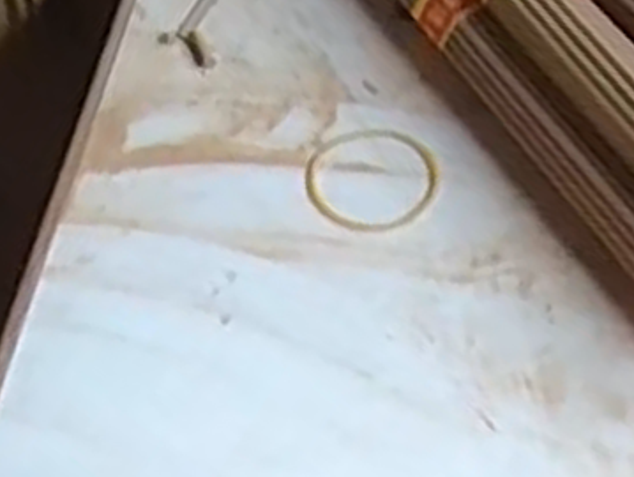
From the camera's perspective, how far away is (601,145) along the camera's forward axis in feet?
1.345

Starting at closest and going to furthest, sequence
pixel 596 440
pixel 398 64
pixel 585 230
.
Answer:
pixel 596 440, pixel 585 230, pixel 398 64

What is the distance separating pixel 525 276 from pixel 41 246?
0.159 meters

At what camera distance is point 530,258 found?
410mm

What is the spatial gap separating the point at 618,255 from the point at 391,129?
9.5 cm

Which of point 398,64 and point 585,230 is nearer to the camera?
point 585,230

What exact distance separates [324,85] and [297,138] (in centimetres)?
2.6

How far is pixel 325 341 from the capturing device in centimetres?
39.4

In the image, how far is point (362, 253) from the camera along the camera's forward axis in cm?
41.3

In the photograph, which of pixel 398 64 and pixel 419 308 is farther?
pixel 398 64

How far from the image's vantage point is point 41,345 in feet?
1.289

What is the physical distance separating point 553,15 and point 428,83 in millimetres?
55

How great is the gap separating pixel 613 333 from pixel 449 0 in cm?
13.4

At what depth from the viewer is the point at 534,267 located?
0.408 metres

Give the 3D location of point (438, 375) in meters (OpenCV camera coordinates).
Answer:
(0.038, 0.042, 0.385)

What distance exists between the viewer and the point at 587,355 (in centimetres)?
38.9

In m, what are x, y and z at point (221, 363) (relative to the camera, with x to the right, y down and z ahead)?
(-0.030, 0.039, 0.391)

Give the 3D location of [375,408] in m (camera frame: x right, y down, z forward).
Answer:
(0.018, 0.052, 0.379)

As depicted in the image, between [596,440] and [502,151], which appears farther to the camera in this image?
[502,151]

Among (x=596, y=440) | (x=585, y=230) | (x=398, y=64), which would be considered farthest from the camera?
(x=398, y=64)

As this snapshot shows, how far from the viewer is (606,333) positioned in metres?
0.393

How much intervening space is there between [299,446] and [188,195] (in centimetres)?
10.2

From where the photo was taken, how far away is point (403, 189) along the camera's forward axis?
16.86 inches
